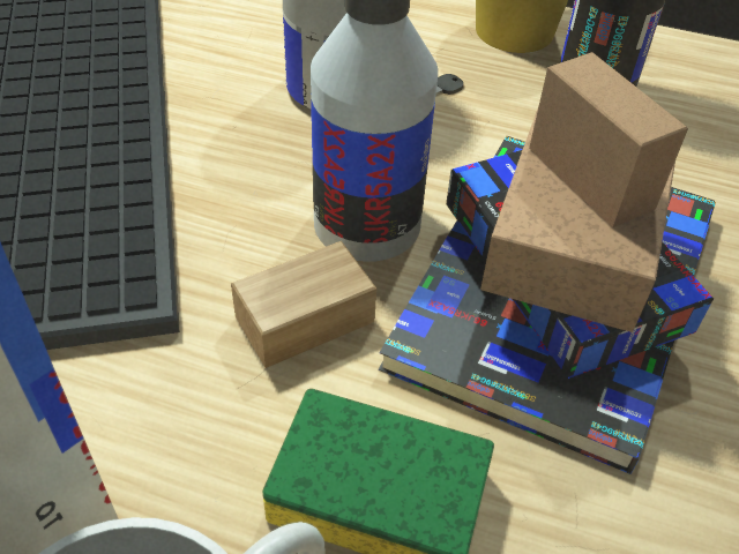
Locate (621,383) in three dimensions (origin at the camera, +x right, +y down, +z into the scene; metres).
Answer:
(0.121, 0.051, 0.406)

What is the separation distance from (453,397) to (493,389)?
23 millimetres

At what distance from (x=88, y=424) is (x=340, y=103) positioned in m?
0.194

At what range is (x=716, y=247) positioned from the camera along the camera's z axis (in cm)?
49.0

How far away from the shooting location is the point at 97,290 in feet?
1.412

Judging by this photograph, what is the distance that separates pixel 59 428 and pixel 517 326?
0.748 feet

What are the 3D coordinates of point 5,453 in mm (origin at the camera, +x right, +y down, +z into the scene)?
(-125, 60, 285)

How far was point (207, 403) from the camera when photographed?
0.408m

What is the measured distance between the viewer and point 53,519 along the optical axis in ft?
1.078

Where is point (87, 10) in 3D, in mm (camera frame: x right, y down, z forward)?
(-205, -193, 603)

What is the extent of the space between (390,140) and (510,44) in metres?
0.242

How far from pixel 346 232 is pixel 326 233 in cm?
1.7

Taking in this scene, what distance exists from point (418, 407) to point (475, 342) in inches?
1.71

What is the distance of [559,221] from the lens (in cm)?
38.3

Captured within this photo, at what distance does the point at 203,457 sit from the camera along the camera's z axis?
0.388 m

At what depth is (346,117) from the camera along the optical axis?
0.401 meters

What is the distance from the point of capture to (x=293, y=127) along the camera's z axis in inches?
21.64

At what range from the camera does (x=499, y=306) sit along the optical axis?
435 mm
